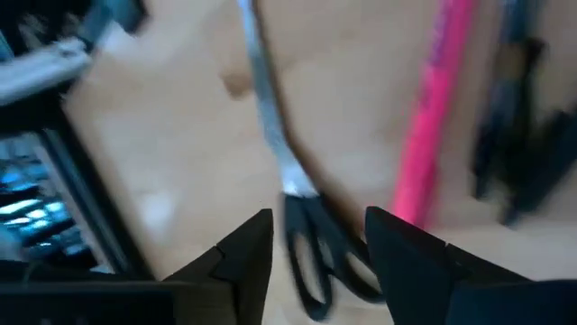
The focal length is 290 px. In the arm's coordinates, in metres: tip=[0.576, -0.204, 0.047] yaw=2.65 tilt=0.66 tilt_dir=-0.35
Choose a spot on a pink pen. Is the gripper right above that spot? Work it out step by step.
Pink pen: pixel (433, 117)
Spot straight below the gripper: (355, 184)
Offset right in the image ≈ 0.027 m
Offset up in the image ≈ 0.036 m
Image right, in the arm's axes = (cos(yaw), sin(yaw)) = (cos(2.65), sin(2.65)) = (-0.882, 0.472)
Image up, in the arm's axes = (-sin(yaw), cos(yaw)) = (-0.472, -0.882)
Move = offset right × image right + offset up × image up = 0.027 × (-0.882, 0.472) + 0.036 × (-0.472, -0.882) = (-0.041, -0.019) m
Goal = tip + move = (0.576, -0.204) + (-0.041, -0.019) = (0.535, -0.223) m
Length of the move = √((-0.041)² + (-0.019)²) = 0.045 m
Lined up (within 0.02 m)? 0.045 ≥ 0.02, so no
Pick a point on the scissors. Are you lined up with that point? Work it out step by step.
Scissors: pixel (270, 135)
Spot straight below the gripper: (355, 184)
Offset right in the image ≈ -0.047 m
Offset up in the image ≈ 0.014 m
Image right, in the arm's axes = (cos(yaw), sin(yaw)) = (cos(2.65), sin(2.65)) = (-0.882, 0.472)
Image up, in the arm's axes = (-sin(yaw), cos(yaw)) = (-0.472, -0.882)
Move = offset right × image right + offset up × image up = -0.047 × (-0.882, 0.472) + 0.014 × (-0.472, -0.882) = (0.035, -0.035) m
Goal = tip + move = (0.576, -0.204) + (0.035, -0.035) = (0.611, -0.239) m
Length of the move = √(0.035² + (-0.035)²) = 0.049 m
Lined up (within 0.02 m)? 0.049 ≥ 0.02, so no
